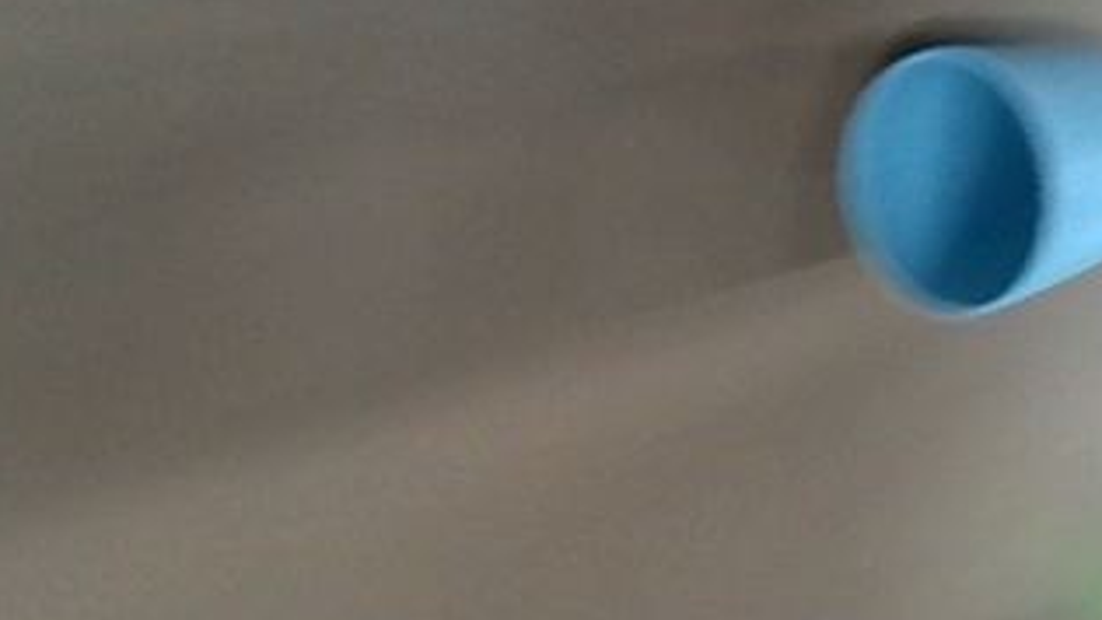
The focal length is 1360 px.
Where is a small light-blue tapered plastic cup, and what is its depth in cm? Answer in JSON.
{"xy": [1005, 169], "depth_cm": 43.8}
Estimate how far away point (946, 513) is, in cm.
55.2
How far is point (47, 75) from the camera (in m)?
0.268
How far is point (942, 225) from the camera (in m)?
0.421
